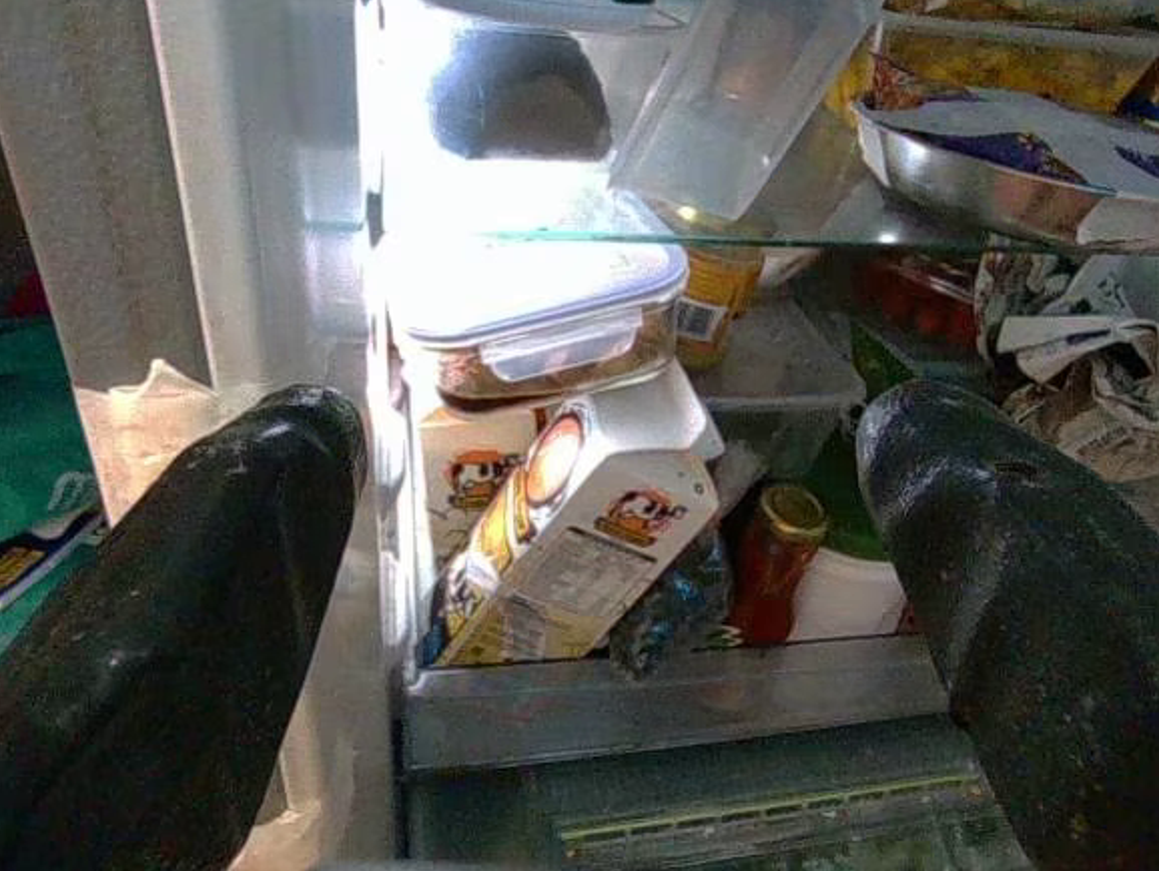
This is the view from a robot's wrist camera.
Depth-wise, which is further back, the fridge or the carton at [586, 522]?
The carton
The carton at [586, 522] less wide than 5 centimetres?
No
How far are the carton at [586, 522] and the fridge at [207, 79] from each other? [centimetres] No need to be exact. Write numbers in words.
Twenty-nine centimetres
